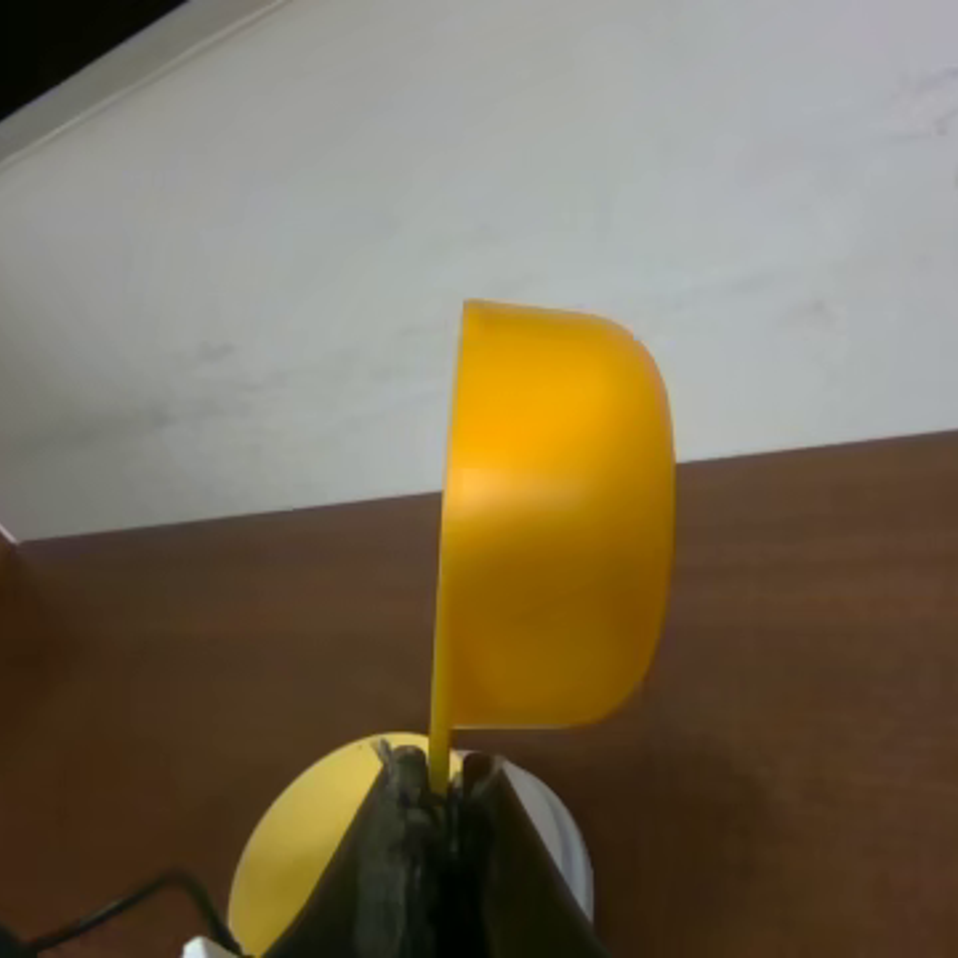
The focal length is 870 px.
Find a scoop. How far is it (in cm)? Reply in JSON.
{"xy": [560, 461], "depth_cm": 9.4}
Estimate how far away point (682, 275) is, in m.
0.511
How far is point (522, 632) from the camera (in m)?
0.095
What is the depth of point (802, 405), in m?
0.538
